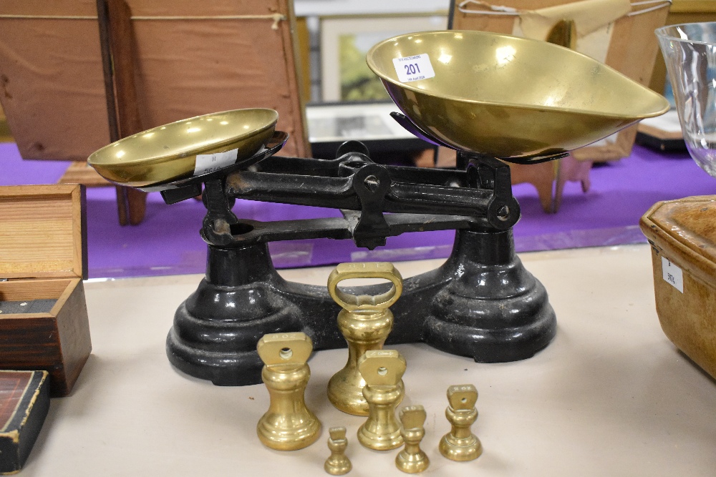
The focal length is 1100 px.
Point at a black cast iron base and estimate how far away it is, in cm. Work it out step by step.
Position in the image: (424, 310)
Edge pixels: (175, 321), (545, 298)
Apparent size = sqrt((545 - 175)^2 + (321 - 298)^2) = 371 px
True size: about 31.0 cm
Distance = focal length * true size / apparent size = 1100 * 31.0 / 371 = 91.9 cm
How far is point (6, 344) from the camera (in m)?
0.849
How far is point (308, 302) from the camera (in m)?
0.923
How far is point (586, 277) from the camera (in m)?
1.106
